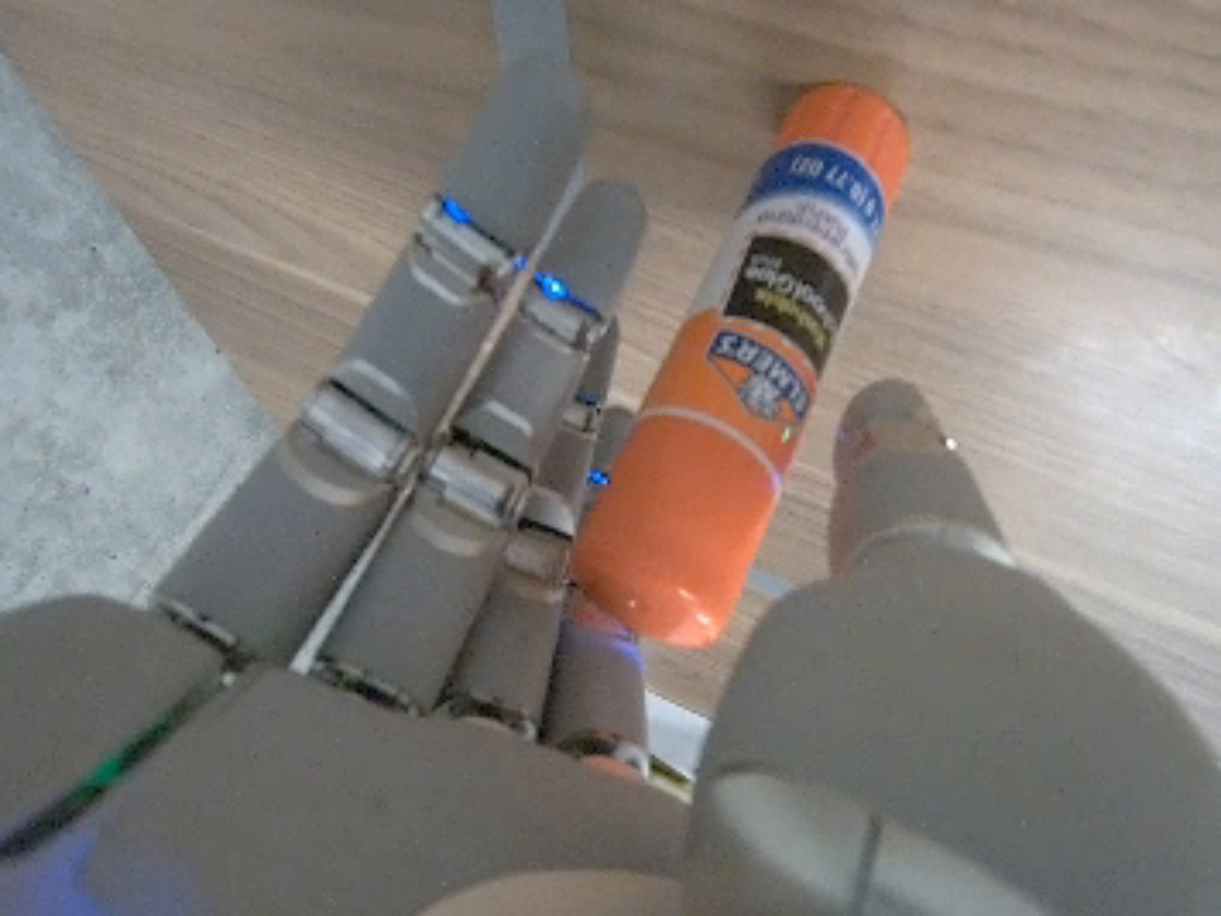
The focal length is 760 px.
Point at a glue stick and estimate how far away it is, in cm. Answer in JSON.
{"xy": [673, 530], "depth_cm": 11.0}
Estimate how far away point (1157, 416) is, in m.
0.174
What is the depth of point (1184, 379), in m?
0.164
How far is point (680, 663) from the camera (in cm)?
48.2
